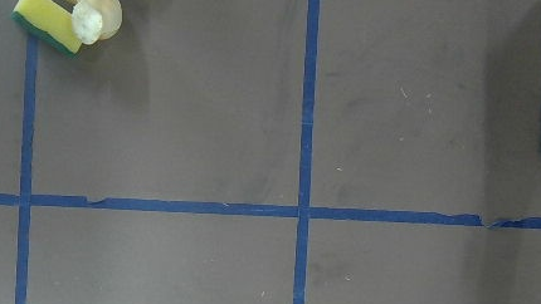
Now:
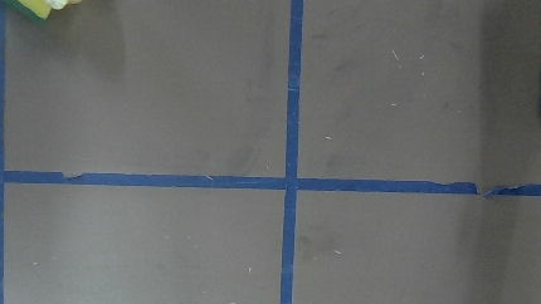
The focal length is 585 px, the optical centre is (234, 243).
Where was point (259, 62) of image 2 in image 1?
[275, 97]
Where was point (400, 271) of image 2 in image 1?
[408, 298]
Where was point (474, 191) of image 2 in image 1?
[479, 223]
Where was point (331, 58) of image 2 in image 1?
[343, 95]
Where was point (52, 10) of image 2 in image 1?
[82, 45]
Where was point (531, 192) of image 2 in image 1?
[533, 225]
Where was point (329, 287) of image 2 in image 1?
out of view
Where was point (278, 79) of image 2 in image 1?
[293, 114]
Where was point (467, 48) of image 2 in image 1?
[472, 88]
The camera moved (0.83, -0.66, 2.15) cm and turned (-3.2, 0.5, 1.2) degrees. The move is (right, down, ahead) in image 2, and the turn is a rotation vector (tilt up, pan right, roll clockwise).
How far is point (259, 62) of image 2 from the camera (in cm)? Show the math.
Match in image 1: (275, 97)
Lens distortion: small
Corrected for the turn = (275, 97) rotated by (3.2, -0.5, -1.2) degrees = (267, 61)
Shift in x = 267 - 259 = 8 px, too small to triangulate
Estimated depth ≈ 47.1 cm
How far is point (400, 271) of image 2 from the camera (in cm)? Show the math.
Match in image 1: (408, 298)
Lens distortion: small
Corrected for the turn = (408, 298) rotated by (3.2, -0.5, -1.2) degrees = (403, 262)
Shift in y = 262 - 271 = -9 px, too small to triangulate
Estimated depth ≈ 48.5 cm
